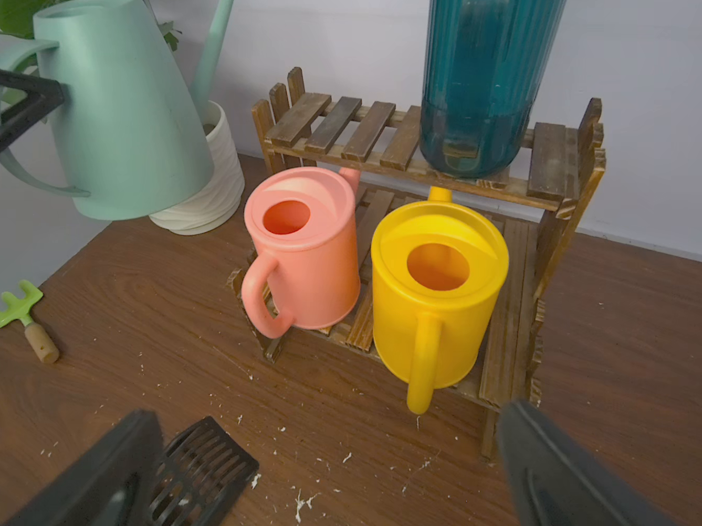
Input: From the tips of the fingers, how far forward along the approach axis is the yellow can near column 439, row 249 in centimeters? Don't use digits.
Output: Sixteen centimetres
Input: Determine if the end effector, advanced 9.5 centimetres along its pointing direction, would still be short of the handle near column 271, row 325.
Output: Yes
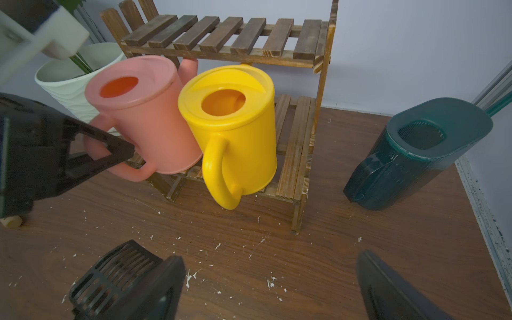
Input: From the tips of the fingers, how far forward along the approach axis is the yellow watering can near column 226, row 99 in centimeters? Don't use digits.
Output: Thirteen centimetres
Input: Determine if the end effector, advanced 13 centimetres along its pointing direction, would still be short of the handle near column 226, row 196.
Output: No
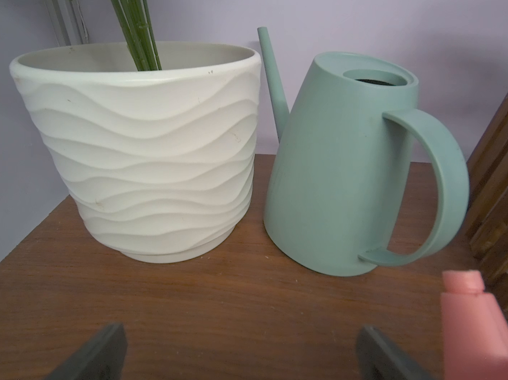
Input: From the tips of the fingers, how far forward along the approach axis is the white ribbed plant pot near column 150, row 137 in centimeters? Don't use digits.
Output: Eleven centimetres
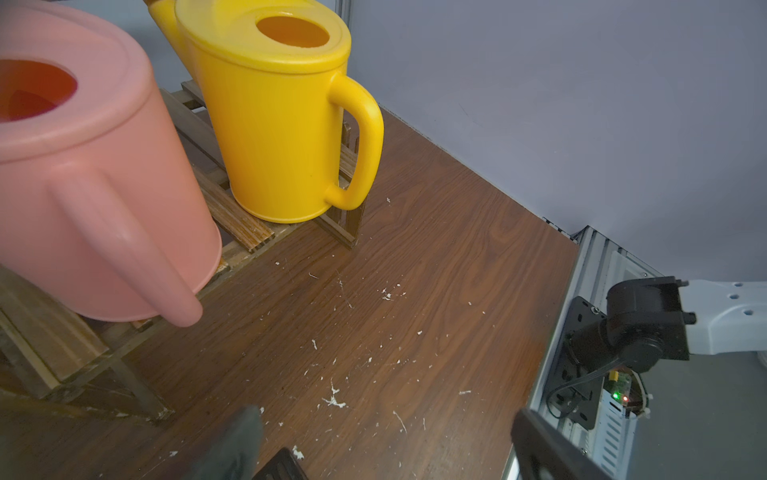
Input: From the tips of the fingers, how far forward along the approach axis is the yellow can near column 265, row 54 in centimeters? Don't use digits.
Output: Eleven centimetres
